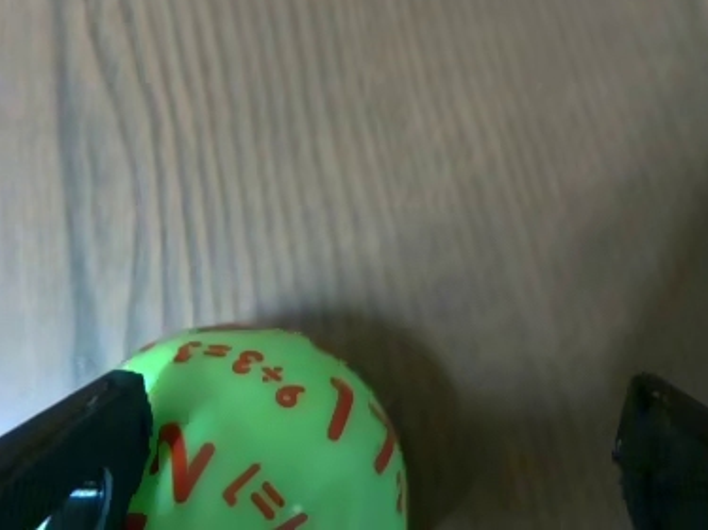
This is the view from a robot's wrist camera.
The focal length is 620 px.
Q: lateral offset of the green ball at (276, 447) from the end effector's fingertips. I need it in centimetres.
Left by 1.4 cm.
